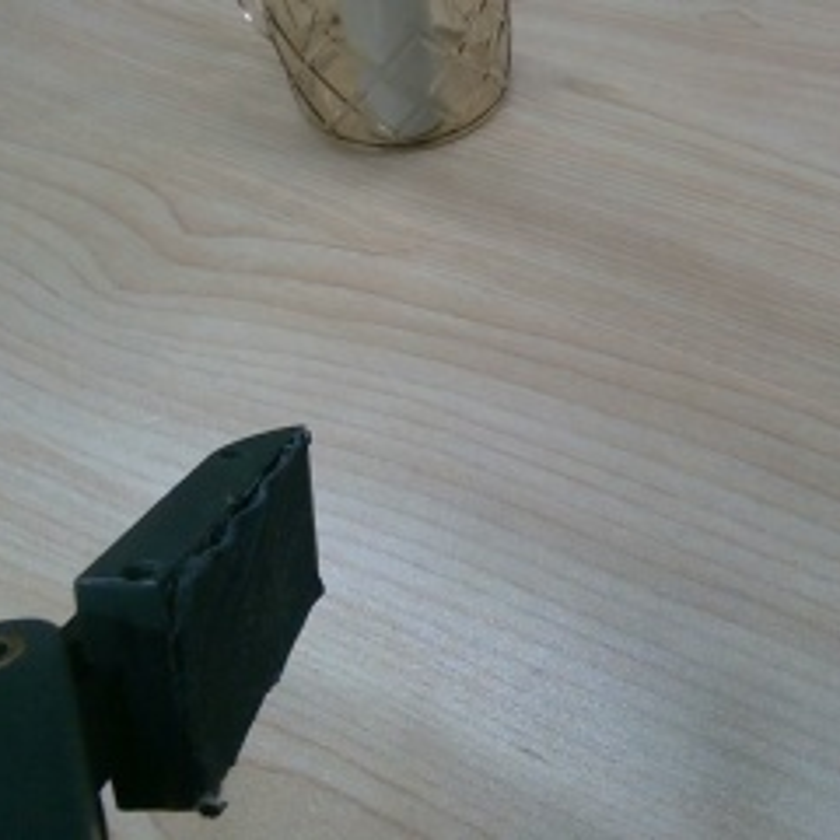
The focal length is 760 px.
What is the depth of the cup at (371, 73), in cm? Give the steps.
True span ≈ 6.6 cm
Edges: (288, 73), (509, 73)
Span in pixels = 509 − 288 = 221 px
Distance from the camera = focal length × true span / span in pixels = 760 × 6.6 / 221 = 22.7 cm
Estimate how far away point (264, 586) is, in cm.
8.1
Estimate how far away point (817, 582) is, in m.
0.156
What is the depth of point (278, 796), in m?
0.138
